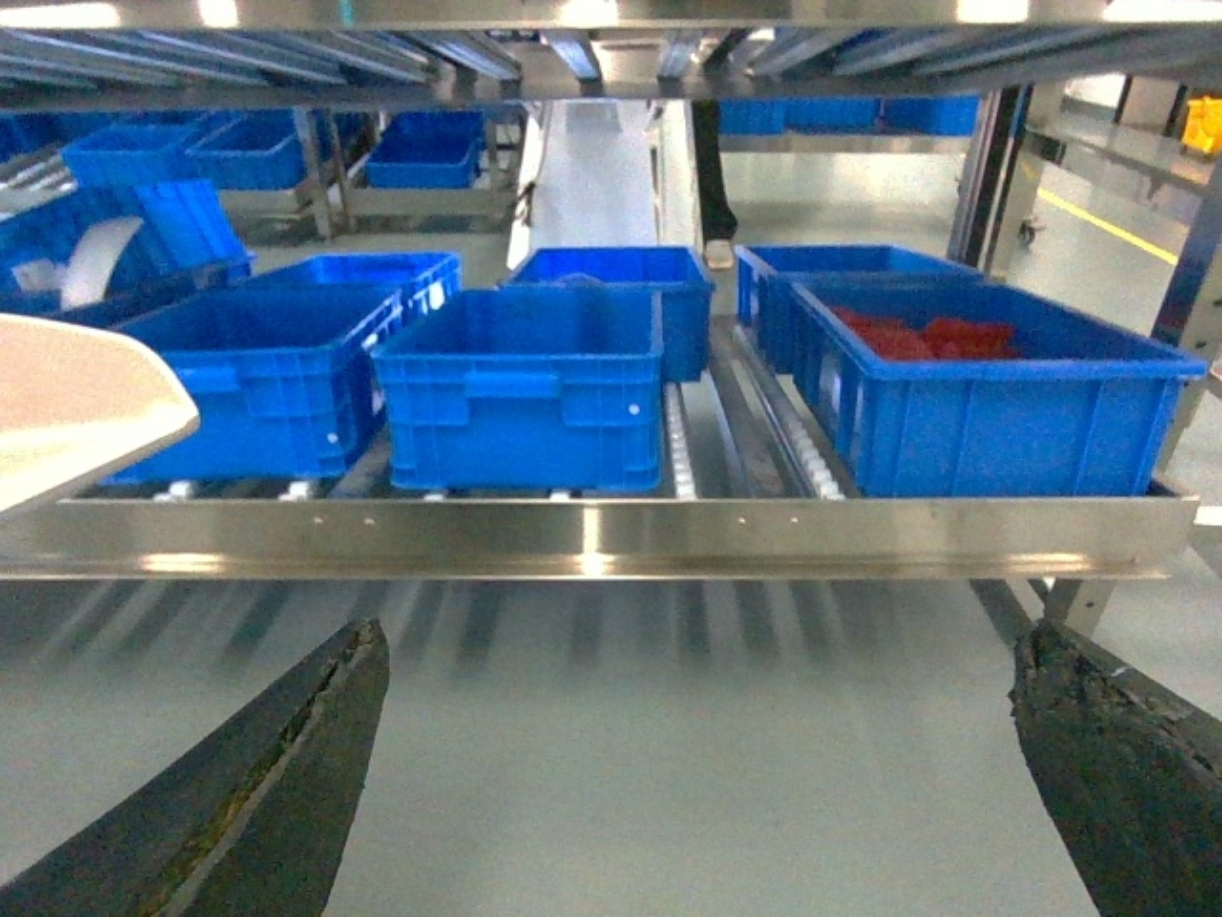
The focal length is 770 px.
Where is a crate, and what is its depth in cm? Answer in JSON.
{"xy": [524, 386], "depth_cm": 88.0}
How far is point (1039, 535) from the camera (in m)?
0.882
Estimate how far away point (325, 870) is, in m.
0.087
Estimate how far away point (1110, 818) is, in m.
0.081
